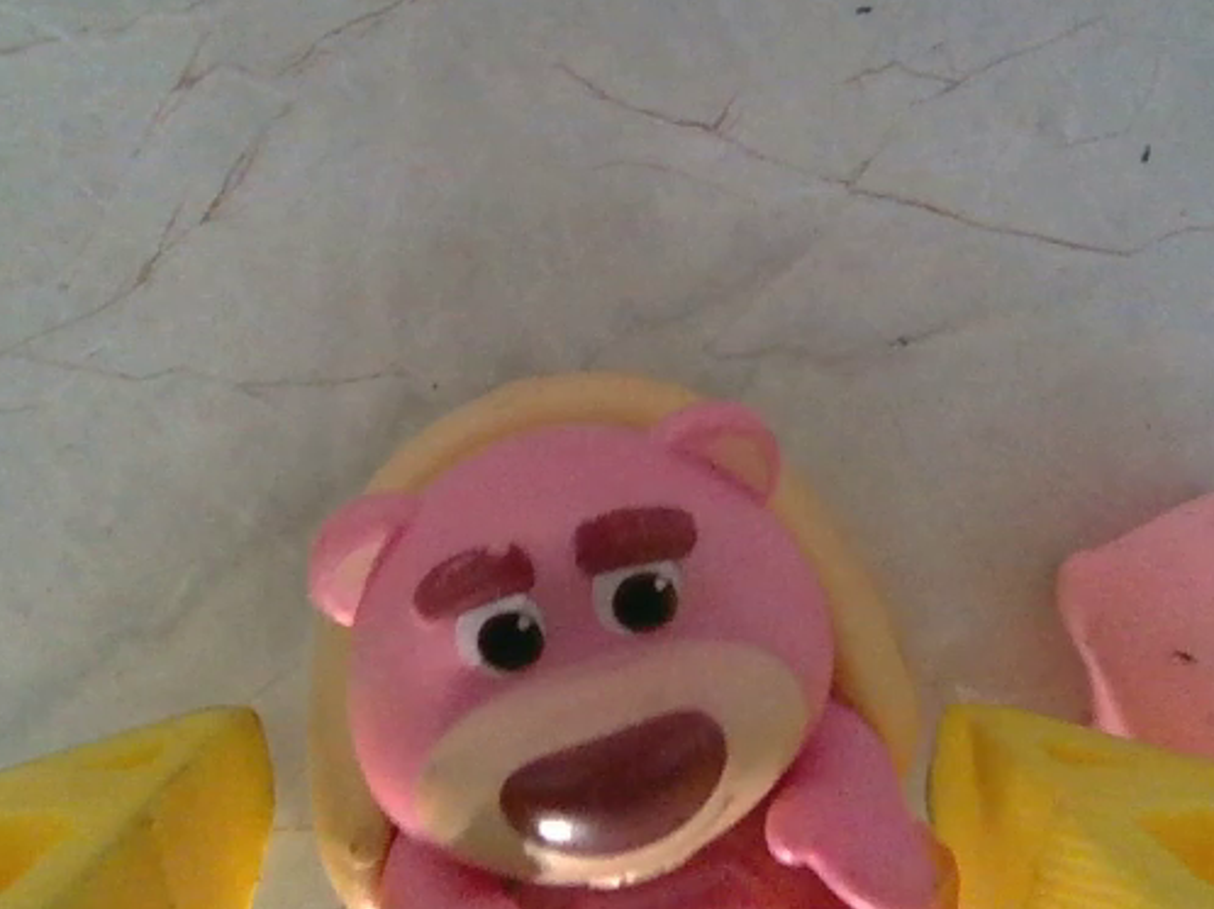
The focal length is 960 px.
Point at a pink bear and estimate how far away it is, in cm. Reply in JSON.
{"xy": [617, 768], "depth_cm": 6.1}
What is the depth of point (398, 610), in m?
0.065
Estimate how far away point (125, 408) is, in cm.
9.1
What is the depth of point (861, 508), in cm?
9.9
